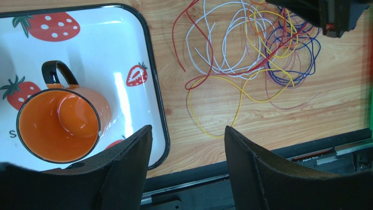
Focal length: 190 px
Give the distance from the end effector fingertips to the orange mug at <57, 124>. Answer in metres.
=> 0.232 m
